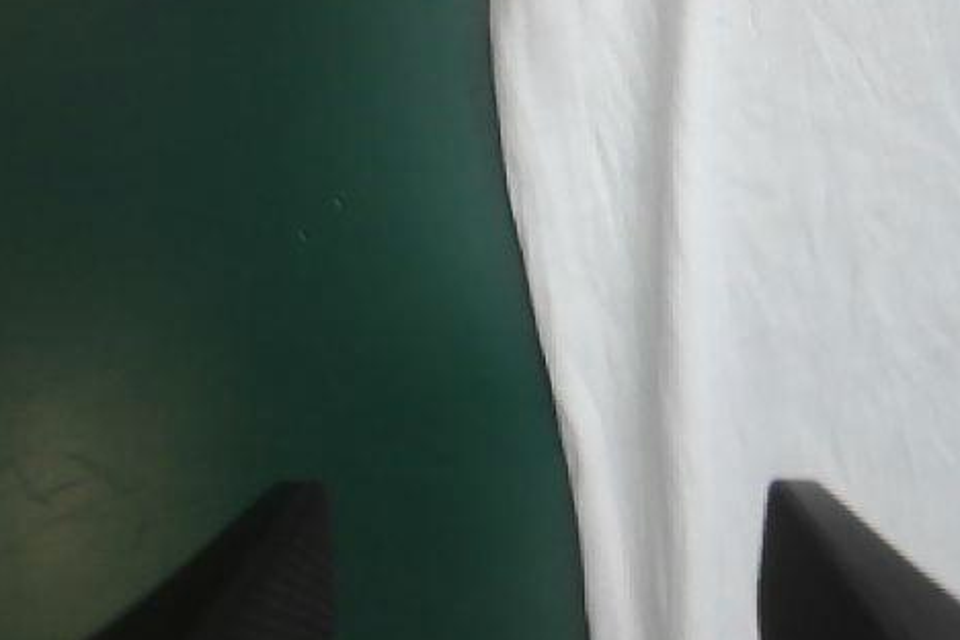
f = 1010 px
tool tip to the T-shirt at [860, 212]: 19cm
